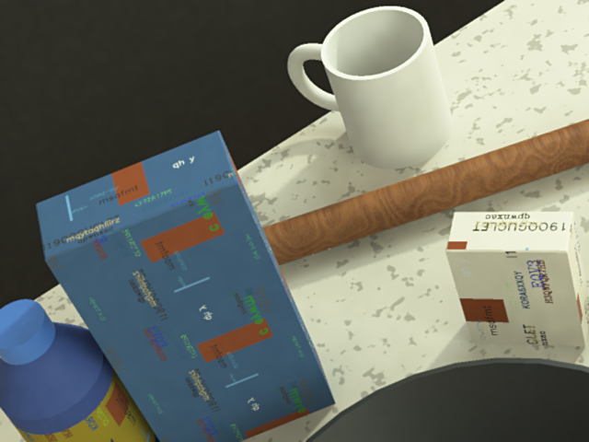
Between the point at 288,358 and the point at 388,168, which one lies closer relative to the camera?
the point at 288,358

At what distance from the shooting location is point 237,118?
3.874 feet

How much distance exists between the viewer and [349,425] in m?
0.635

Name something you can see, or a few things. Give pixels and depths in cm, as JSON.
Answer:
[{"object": "mug", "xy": [386, 103], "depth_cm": 76.5}, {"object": "bottle", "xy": [62, 382], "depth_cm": 62.5}]

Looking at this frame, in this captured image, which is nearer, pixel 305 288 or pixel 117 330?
pixel 117 330

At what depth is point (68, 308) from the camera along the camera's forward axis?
802 mm

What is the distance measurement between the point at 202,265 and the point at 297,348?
3.32 inches

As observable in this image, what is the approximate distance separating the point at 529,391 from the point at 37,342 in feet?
0.787

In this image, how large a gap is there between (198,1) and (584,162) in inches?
17.65

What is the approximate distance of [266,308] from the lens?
2.073 ft

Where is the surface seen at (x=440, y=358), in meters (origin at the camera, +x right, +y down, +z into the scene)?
(0.079, 0.075, 0.697)

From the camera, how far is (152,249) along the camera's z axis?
58.6 cm

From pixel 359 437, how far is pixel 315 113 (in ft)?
2.054

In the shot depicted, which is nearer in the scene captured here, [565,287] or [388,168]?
[565,287]

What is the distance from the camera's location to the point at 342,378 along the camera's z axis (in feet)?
2.315

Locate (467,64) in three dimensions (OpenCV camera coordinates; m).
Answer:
(0.115, -0.104, 0.852)

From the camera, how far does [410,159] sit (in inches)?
31.46

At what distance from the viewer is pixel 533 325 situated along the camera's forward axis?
672mm
